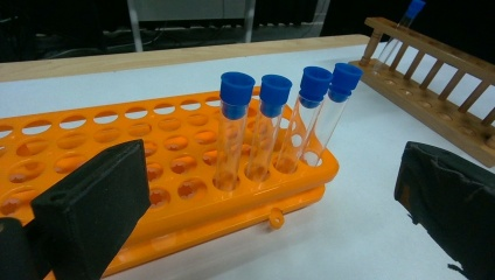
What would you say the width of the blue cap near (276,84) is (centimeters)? roughly 1.4 cm
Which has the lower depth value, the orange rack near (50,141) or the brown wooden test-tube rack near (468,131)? The orange rack, it seems.
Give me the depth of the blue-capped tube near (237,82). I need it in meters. 0.124 m or so.
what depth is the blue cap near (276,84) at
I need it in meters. 0.134 m.
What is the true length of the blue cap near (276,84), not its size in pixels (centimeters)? It comes to about 2.2 cm.
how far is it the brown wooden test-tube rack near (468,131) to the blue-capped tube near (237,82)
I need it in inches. approx 13.3 in
